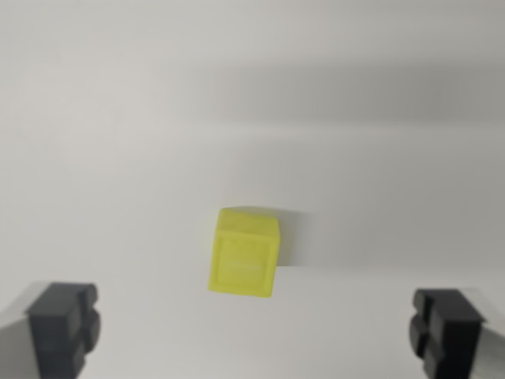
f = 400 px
**To grasp the yellow cube at (248, 237), what opening width is needed?**
5.3 cm

